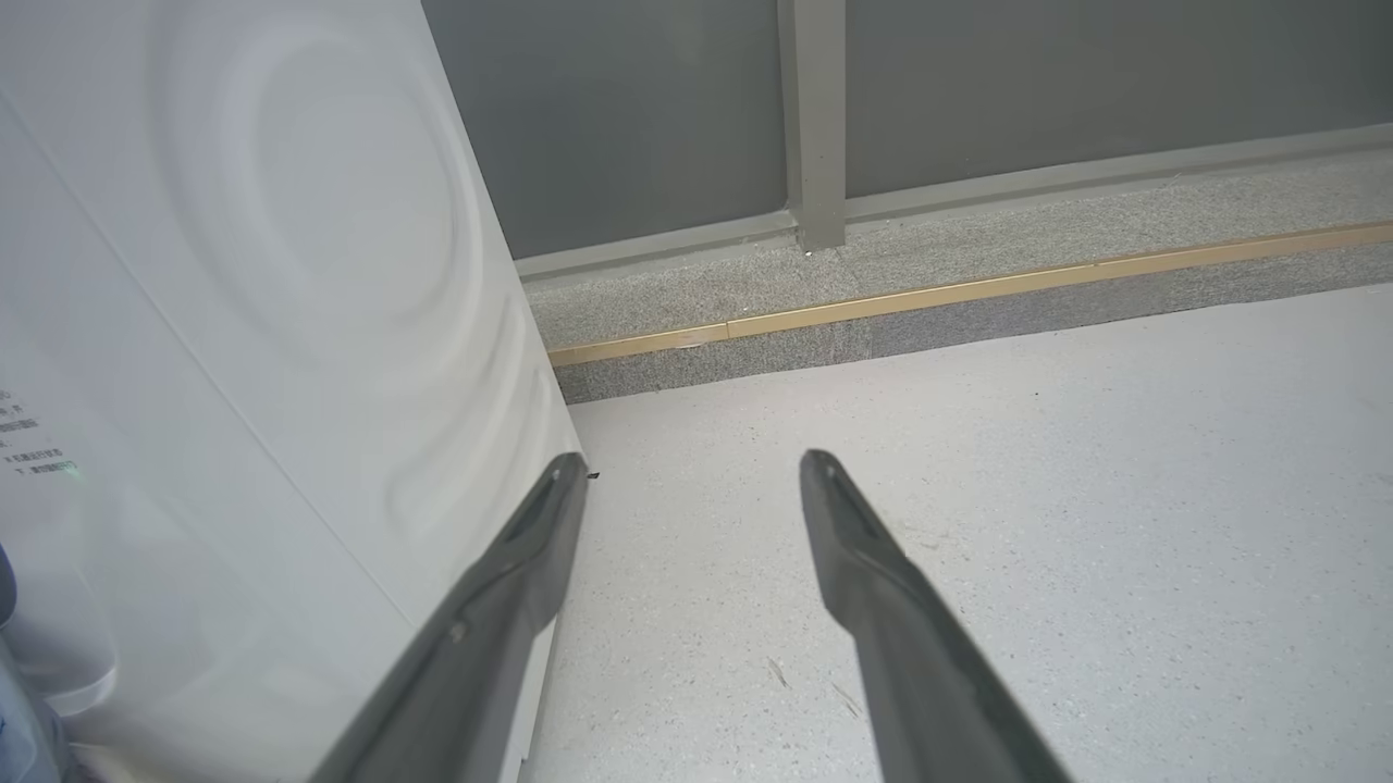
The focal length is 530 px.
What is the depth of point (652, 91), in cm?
92.1
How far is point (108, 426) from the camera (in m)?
0.196
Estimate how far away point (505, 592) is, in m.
0.078
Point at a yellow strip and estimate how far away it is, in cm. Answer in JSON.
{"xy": [582, 351], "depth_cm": 91.9}
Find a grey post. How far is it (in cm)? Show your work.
Pixel: (814, 56)
Edges: (785, 125), (845, 125)
Size in the image = 845 − 785 = 60 px
Actual size ≈ 9.9 cm
Distance = focal length × actual size / size in the image = 530 × 9.9 / 60 = 87.5 cm
